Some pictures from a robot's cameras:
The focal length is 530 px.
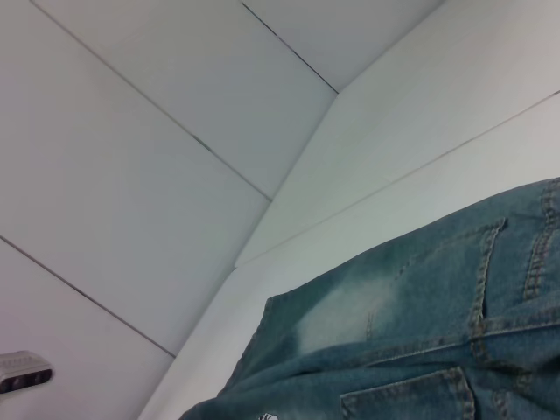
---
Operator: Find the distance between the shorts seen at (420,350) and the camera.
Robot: 33 centimeters
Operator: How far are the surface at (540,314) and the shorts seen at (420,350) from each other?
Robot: 8 centimeters
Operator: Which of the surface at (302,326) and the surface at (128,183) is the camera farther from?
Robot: the surface at (128,183)
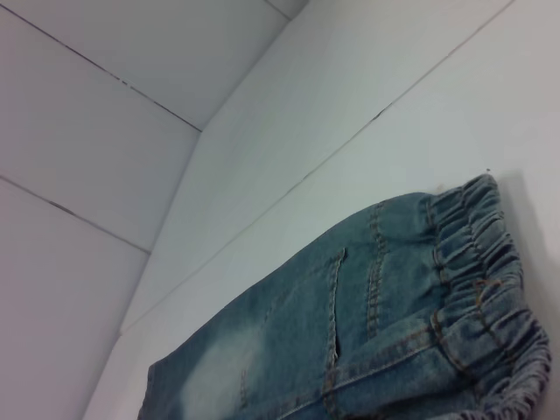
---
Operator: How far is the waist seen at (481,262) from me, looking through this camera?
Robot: 27 centimeters
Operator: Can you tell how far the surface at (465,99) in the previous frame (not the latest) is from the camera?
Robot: 65 centimeters
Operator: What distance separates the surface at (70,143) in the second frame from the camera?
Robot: 107 centimeters
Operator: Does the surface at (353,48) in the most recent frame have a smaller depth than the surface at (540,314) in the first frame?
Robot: no
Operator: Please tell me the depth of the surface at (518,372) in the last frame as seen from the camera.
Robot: 22 centimeters
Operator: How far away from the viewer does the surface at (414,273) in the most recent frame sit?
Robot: 31 centimeters
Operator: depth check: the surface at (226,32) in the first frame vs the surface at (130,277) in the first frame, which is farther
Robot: the surface at (226,32) in the first frame
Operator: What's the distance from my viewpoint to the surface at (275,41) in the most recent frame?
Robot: 114 centimeters
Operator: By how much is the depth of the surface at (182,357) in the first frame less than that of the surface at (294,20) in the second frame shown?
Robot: 18 centimeters
